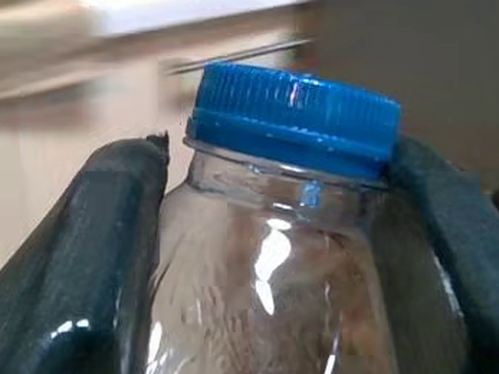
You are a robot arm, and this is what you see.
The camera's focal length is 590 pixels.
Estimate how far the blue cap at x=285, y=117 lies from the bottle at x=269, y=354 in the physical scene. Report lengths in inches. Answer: ~1.4 in
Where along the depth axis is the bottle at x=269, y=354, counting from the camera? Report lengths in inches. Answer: ~3.5 in
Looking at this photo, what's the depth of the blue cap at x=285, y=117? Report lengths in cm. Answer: ~8.6 cm
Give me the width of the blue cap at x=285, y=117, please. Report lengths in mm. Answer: ~14 mm
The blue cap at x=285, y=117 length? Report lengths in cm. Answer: ~3.2 cm
